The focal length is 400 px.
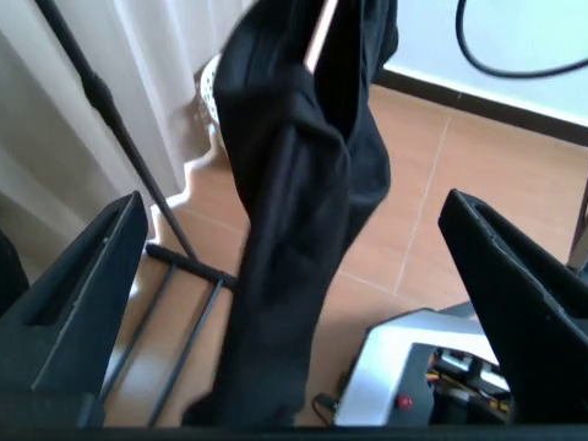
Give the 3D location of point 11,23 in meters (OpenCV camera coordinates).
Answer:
(-0.448, -0.312, 0.602)

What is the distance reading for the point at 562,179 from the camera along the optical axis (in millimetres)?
1475

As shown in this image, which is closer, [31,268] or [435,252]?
[31,268]

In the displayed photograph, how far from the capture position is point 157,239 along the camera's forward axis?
1.328 metres

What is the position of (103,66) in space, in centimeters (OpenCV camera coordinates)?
(-41.2, -33.2, 83.5)

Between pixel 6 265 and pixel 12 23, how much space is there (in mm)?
385

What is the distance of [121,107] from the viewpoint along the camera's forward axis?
3.104ft

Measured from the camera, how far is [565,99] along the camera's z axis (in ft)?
4.660

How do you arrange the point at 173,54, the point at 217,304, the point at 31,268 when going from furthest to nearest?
the point at 217,304, the point at 173,54, the point at 31,268

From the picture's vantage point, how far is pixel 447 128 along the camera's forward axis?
61.69 inches

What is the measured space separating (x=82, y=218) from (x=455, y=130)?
1333 mm

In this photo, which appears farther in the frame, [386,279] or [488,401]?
[386,279]

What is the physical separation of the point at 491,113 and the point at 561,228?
0.485 meters

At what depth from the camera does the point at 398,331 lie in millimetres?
972

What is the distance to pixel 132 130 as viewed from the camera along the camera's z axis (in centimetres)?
102.8

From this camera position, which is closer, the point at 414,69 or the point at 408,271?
the point at 408,271

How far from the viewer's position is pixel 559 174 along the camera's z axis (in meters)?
1.485

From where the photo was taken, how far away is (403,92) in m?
1.636

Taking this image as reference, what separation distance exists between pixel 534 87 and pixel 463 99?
226mm

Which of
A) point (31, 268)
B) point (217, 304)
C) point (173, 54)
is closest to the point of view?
point (31, 268)

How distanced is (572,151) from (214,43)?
52.59 inches

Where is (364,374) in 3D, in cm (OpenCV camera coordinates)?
(16.0, 35.4, 93.1)

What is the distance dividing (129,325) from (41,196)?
532mm
